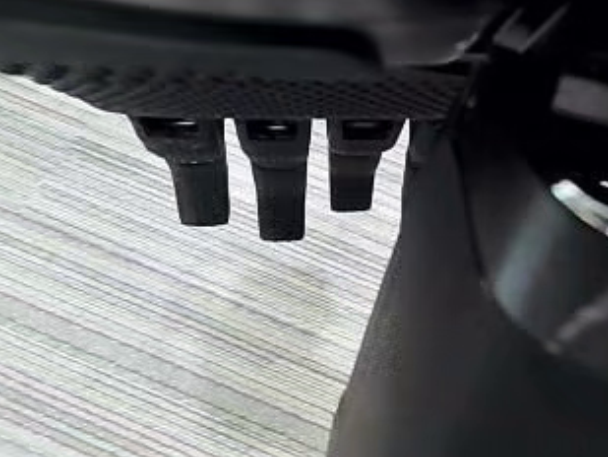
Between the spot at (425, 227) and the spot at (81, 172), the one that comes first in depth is the spot at (425, 227).
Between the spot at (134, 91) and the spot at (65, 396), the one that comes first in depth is the spot at (134, 91).
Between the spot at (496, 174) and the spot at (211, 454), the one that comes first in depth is the spot at (496, 174).
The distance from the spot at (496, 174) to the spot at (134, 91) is 5.0 cm.
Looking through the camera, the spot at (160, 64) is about 6.7 cm away.
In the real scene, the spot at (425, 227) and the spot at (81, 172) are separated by 64.6 cm, point to point.
